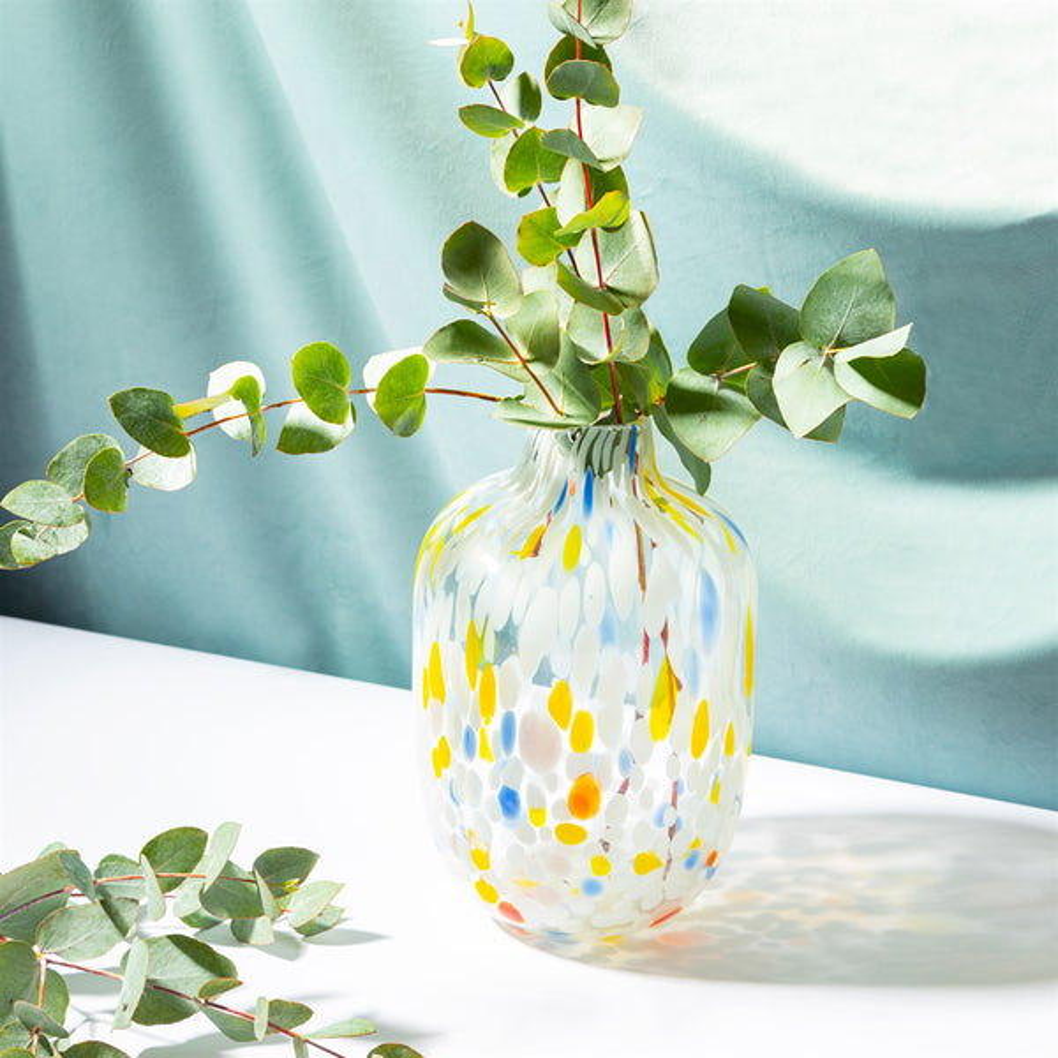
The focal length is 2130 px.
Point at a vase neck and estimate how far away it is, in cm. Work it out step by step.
Pixel: (589, 454)
Edges: (522, 459), (653, 448)
Size in the image = sqrt((653 - 522)^2 + (459 - 448)^2) = 131 px
True size ≈ 5.6 cm
Depth = focal length * true size / size in the image = 2130 * 5.6 / 131 = 91.1 cm
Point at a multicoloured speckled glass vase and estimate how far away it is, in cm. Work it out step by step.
Pixel: (584, 685)
Edges: (584, 431), (584, 935)
Size in the image = 935 - 431 = 504 px
True size ≈ 21.4 cm
Depth = focal length * true size / size in the image = 2130 * 21.4 / 504 = 90.4 cm
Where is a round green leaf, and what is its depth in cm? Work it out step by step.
Pixel: (849, 304)
Edges: (810, 342), (884, 268)
Size in the image = sqrt((884 - 810)^2 + (342 - 268)^2) = 105 px
True size ≈ 3.9 cm
Depth = focal length * true size / size in the image = 2130 * 3.9 / 105 = 79.1 cm
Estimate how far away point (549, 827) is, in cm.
89.6
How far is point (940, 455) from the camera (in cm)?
110.2
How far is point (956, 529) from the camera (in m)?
1.10
